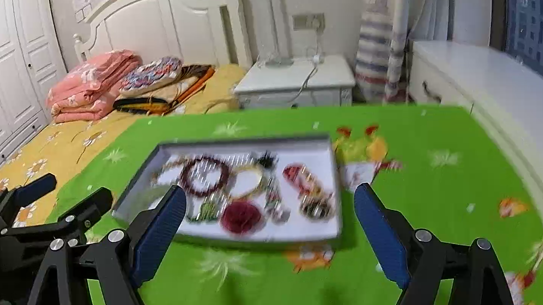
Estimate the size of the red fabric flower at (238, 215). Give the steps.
Physical size ≈ 3.8 cm
Endpoints: (228, 205), (252, 229)
Size in the image = √((252 - 228)² + (229 - 205)²) = 34 px
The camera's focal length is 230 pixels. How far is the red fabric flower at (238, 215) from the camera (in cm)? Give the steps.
Depth = focal length × physical size / size in the image = 230 × 3.8 / 34 = 25.7 cm
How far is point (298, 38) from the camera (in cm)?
124.7
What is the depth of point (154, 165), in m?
0.359
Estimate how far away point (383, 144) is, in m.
0.337
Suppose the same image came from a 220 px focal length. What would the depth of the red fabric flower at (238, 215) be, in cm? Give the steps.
Depth = focal length × physical size / size in the image = 220 × 3.8 / 34 = 24.6 cm
